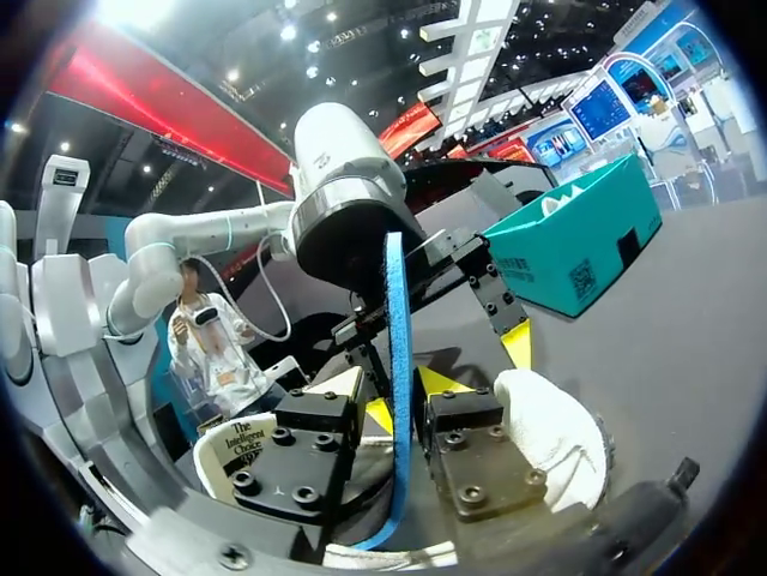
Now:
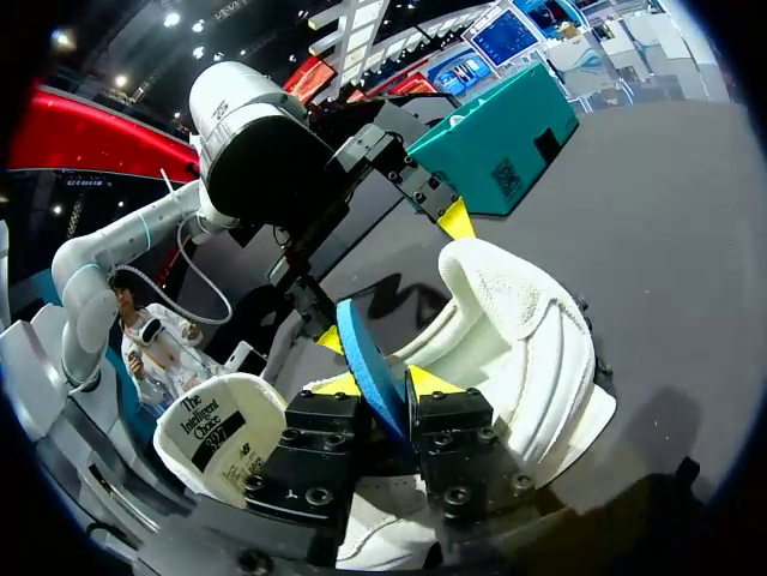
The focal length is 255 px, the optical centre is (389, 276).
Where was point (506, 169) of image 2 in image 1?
[584, 271]
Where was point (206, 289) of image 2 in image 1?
[270, 299]
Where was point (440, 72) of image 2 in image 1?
[539, 140]
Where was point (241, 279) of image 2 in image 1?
[307, 303]
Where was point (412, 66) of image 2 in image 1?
[514, 130]
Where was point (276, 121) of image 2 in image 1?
[373, 207]
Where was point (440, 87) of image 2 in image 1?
[537, 156]
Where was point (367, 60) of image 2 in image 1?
[471, 116]
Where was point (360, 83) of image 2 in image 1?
[462, 138]
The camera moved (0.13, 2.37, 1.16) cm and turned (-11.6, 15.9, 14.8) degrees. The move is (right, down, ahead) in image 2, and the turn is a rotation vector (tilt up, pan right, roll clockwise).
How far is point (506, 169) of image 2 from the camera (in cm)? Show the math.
Same point in image 1: (584, 271)
Lens distortion: too large to triangulate
Estimated depth ≈ 30.0 cm
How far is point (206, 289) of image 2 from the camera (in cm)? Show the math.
Same point in image 1: (270, 299)
Lens distortion: too large to triangulate
Estimated depth ≈ 215.2 cm
